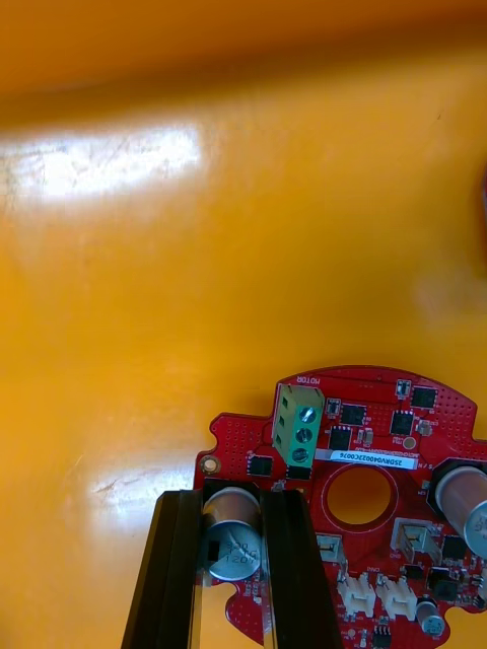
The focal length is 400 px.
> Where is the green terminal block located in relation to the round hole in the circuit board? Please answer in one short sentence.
The green terminal block is above and to the left of the round hole.
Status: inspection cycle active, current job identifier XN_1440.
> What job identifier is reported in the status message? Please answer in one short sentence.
The reported job identifier is XN_1440.
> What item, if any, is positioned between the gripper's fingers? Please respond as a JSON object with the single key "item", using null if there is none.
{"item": "silver cylindrical component"}
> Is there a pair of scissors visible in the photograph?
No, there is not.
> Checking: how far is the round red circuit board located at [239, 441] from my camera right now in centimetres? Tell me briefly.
About 11.3 cm.
